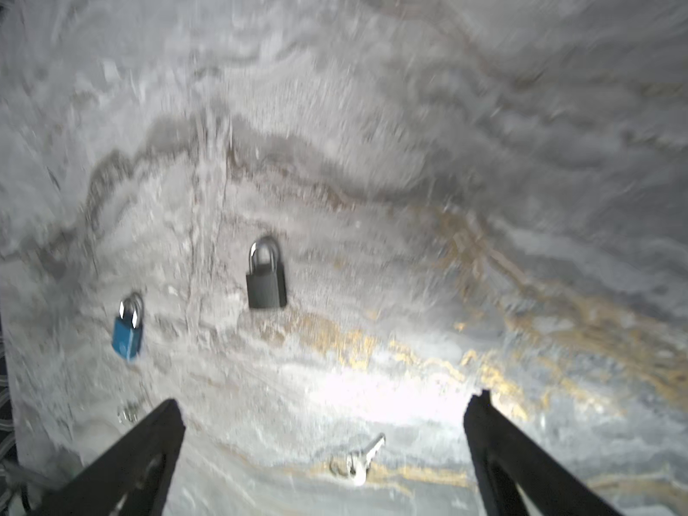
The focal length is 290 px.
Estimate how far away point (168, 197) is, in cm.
28.7
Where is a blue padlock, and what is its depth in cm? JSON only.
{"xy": [127, 332], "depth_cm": 30.8}
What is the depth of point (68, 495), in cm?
6.0
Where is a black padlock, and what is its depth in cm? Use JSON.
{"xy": [265, 278], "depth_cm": 22.0}
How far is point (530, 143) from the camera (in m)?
0.146
